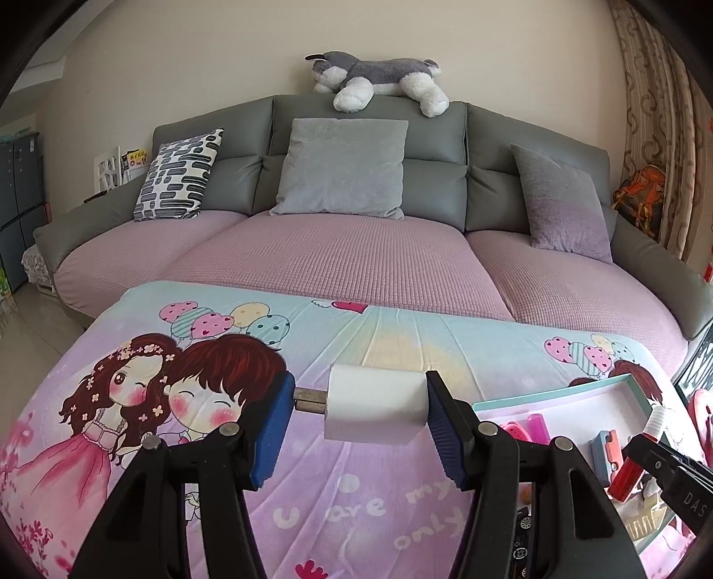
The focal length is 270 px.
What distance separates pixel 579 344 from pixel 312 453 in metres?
0.42

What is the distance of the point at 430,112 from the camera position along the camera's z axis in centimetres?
77.3

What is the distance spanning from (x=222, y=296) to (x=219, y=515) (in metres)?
0.42

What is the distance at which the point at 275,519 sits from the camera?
0.16 metres

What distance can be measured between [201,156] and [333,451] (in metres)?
1.07

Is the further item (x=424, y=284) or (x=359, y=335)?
(x=424, y=284)

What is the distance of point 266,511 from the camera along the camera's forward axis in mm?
167

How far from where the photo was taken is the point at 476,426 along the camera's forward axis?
0.248 ft

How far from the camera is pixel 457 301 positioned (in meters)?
0.45

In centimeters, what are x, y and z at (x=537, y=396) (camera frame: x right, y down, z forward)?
(19.2, 9.5, 23.2)

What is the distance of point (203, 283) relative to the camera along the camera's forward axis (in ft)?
1.54

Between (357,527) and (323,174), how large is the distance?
0.82 m

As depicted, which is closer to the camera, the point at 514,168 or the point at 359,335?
the point at 359,335

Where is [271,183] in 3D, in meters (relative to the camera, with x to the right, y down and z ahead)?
(-0.315, -0.463, 0.923)

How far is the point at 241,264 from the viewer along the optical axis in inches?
20.55

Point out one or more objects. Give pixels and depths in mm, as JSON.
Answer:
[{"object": "grey sofa", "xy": [356, 258], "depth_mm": 543}, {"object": "plush dog", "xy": [379, 80], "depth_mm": 802}, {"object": "white plug charger", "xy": [374, 408], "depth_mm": 96}, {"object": "cartoon-print cloth", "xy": [356, 498], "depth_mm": 184}, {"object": "tray", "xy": [556, 392], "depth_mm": 232}]

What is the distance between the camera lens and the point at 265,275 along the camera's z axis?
490mm

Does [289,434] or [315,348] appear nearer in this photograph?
[289,434]
